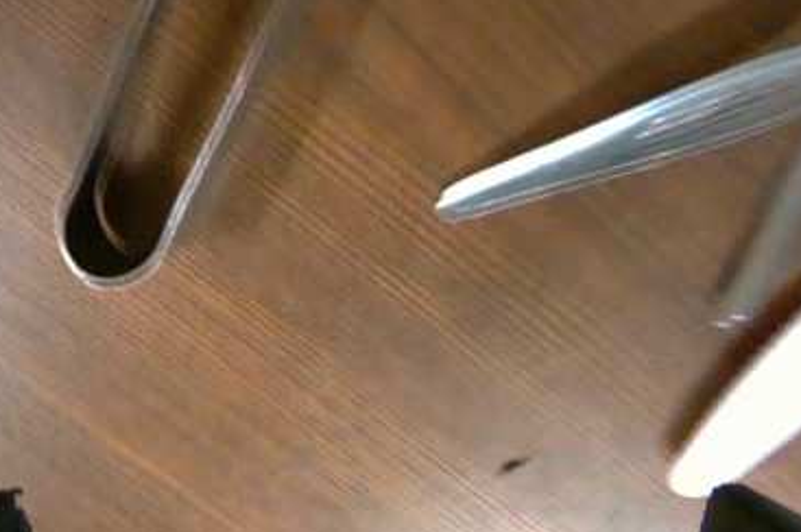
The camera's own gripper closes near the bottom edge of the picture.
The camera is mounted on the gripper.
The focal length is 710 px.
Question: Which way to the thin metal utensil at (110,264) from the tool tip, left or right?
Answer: left

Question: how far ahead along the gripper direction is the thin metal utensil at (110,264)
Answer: 7.0 cm

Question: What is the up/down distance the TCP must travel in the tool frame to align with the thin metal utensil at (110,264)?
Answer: up 0.6 cm

